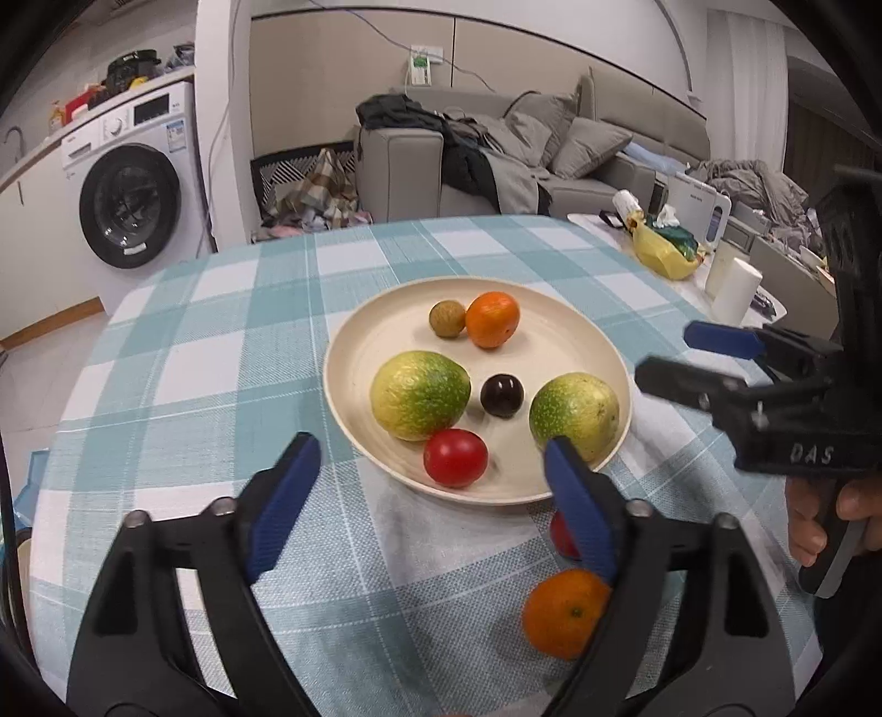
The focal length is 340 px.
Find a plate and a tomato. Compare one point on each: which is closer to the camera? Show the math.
Plate: at (552, 342), depth ≈ 25.8 cm
Tomato: at (455, 454), depth ≈ 15.1 cm
Depths: 15.1 < 25.8
Answer: tomato
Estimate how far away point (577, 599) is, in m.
0.093
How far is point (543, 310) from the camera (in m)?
0.269
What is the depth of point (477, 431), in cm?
19.3
